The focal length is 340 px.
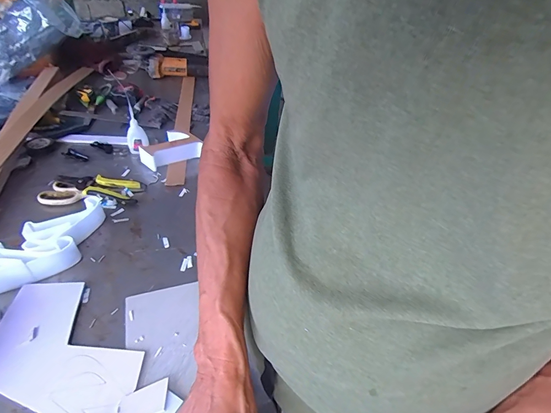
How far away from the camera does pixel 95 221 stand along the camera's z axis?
600mm

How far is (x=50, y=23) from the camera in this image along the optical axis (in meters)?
1.031

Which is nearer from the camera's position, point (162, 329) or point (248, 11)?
point (248, 11)

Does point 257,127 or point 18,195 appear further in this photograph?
point 18,195

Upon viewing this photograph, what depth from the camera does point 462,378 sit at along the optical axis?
0.235m

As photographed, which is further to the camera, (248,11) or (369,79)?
(248,11)

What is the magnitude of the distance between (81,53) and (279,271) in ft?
4.324

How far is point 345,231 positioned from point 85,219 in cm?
49.2

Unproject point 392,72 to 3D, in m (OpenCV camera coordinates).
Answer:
(0.060, -0.068, 0.174)

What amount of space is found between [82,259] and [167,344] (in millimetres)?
226

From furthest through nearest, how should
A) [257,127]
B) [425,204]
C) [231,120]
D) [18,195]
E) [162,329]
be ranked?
1. [18,195]
2. [162,329]
3. [257,127]
4. [231,120]
5. [425,204]

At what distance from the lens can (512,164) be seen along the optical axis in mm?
153

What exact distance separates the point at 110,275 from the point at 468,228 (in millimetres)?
514

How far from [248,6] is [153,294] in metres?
0.411

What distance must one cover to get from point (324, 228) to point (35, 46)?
48.50 inches

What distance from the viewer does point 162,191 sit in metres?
0.706

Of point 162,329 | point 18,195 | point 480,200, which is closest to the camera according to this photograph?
point 480,200

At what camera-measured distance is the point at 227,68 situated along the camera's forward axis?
305mm

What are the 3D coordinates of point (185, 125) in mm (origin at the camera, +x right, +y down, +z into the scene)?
(-248, -222, 936)

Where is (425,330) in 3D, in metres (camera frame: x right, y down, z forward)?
(0.102, 0.085, 0.233)

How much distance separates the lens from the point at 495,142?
0.156m

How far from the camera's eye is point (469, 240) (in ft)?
0.612

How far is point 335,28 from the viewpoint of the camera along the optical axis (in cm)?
19.1
